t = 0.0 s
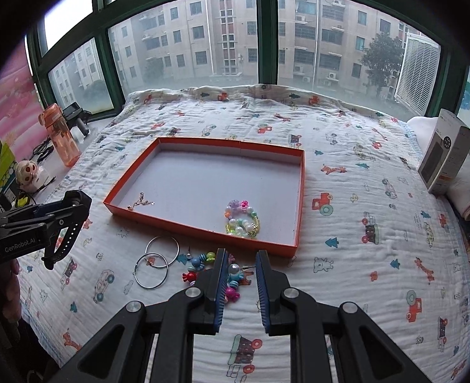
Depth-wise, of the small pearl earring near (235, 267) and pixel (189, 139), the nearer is the small pearl earring near (235, 267).
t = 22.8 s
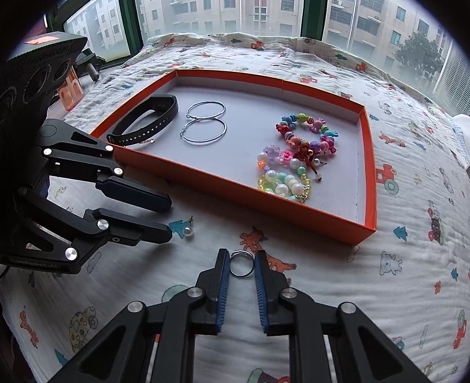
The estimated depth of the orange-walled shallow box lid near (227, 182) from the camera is 13.0 cm.
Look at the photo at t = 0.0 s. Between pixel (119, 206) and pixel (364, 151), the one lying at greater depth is pixel (364, 151).
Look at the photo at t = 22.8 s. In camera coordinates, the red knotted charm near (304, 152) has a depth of 16.5 cm.
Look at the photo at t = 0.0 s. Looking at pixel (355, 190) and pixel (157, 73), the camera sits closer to pixel (355, 190).
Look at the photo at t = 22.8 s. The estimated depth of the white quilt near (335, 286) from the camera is 11.2 cm.
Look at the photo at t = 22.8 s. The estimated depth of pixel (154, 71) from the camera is 36.6 cm.
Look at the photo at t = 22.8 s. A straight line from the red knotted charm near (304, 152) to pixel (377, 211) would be 9.0 cm long.
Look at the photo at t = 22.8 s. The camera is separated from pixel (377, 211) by 14.5 cm.
